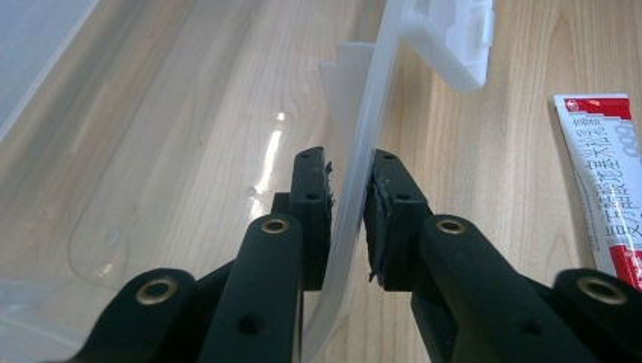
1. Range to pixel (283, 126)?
207 mm.
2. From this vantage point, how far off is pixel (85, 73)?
258 mm.
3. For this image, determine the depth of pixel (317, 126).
204 mm.
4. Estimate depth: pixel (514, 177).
172 mm.
